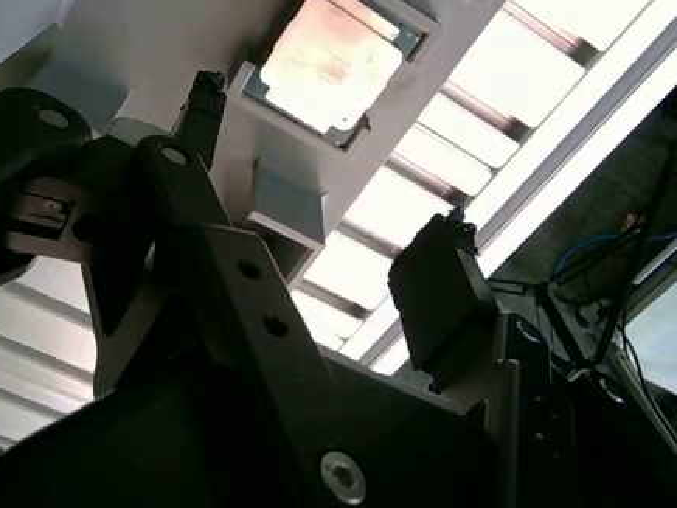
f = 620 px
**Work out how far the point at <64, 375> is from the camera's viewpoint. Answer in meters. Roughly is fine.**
0.34m

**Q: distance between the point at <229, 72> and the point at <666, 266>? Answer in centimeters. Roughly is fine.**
123cm

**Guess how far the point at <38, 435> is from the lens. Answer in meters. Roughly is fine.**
0.06m

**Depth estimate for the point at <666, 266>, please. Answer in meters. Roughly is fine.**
1.26m

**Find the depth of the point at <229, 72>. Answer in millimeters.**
240mm

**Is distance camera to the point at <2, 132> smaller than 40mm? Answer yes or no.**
No

